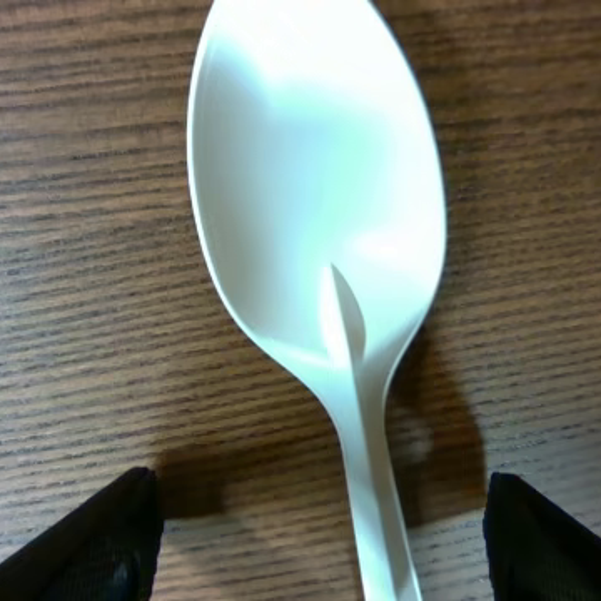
sideways + vertical offset from gripper axis to the spoon located at (x=318, y=199)
Report lengths in millimetres. Tell me briefly.
Go 1 millimetre left and 49 millimetres up.
If we only count the gripper's forward direction, how far is the spoon located at (x=318, y=199) from the fingertips? Report lengths in millimetres. Tell me briefly.
The spoon located at (x=318, y=199): 16 millimetres.
